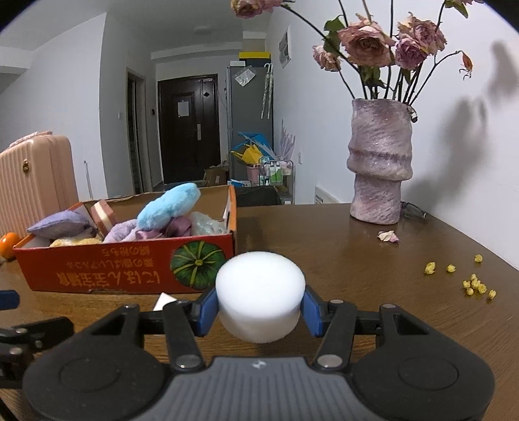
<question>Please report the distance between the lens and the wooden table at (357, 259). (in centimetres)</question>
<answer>roughly 32.4 centimetres</answer>
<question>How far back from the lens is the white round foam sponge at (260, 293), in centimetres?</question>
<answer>roughly 12.5 centimetres</answer>
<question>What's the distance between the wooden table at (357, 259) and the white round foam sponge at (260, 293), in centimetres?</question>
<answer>roughly 24.2 centimetres</answer>
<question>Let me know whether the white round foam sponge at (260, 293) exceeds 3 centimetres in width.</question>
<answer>yes</answer>
